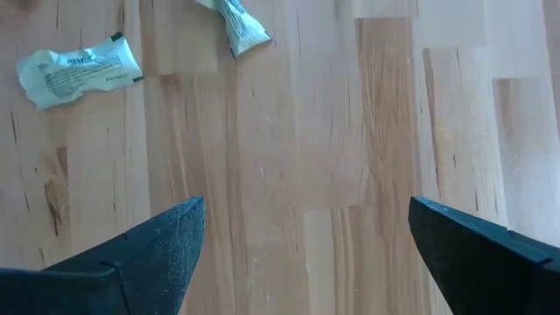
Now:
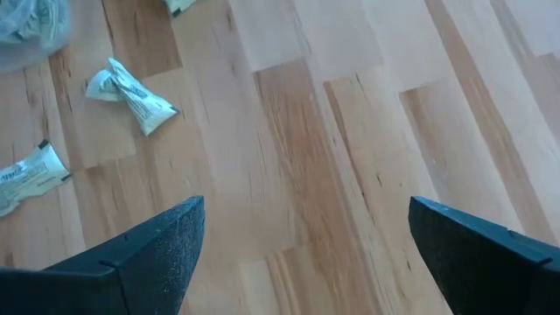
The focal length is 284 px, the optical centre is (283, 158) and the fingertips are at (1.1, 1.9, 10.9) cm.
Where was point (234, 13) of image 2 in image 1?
out of view
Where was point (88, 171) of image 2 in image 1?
[162, 79]
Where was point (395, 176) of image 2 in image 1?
[469, 160]
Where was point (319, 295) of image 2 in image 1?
[375, 257]
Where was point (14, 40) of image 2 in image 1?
out of view
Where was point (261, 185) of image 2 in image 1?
[341, 136]
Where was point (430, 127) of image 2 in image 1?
[513, 121]
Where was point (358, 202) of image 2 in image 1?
[430, 176]
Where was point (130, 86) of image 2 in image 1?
out of view
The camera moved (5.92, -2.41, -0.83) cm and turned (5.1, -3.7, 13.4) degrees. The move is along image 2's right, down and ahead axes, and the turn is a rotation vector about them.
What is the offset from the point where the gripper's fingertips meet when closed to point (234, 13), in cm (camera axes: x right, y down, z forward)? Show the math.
In image 1: out of view, so can't triangulate
Depth by eye ~ 20.2 cm
Right of the camera = (x - centre x) * depth / focal length = (234 - 283) * 20.2 / 284 = -3.5 cm
Down from the camera = (y - centre y) * depth / focal length = (13 - 158) * 20.2 / 284 = -10.3 cm
From the fingertips = (right, down, depth) - fingertips = (-3.5, -10.3, 20.2) - (1.1, 1.9, 10.9) = (-4.6, -12.2, 9.3) cm
Between the fingers? no
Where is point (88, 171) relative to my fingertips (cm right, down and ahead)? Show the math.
In image 1: (162, 79)
Lens distortion: small
With the camera's turn undone = (162, 79) rotated by (-5.1, 3.7, -13.4) degrees = (173, 134)
Shift in x = 173 - 88 = 85 px
Pixels from centre = 173 - 283 = -110 px
Depth = (focal length * move right - pixels from centre * move ahead) / shift = (284 * 5.92 - (-110) * (-0.83)) / 85 = (1681.28 - 91.3) / 85 = 1589.98 / 85 = 18.7 cm
Right of the camera ~ -13.0 cm
Down from the camera ~ 0.9 cm
From the fingertips = (right, down, depth) - fingertips = (-13.0, 0.9, 18.7) - (1.1, 1.9, 10.9) = (-14.1, -1.0, 7.8) cm
Between the fingers? no
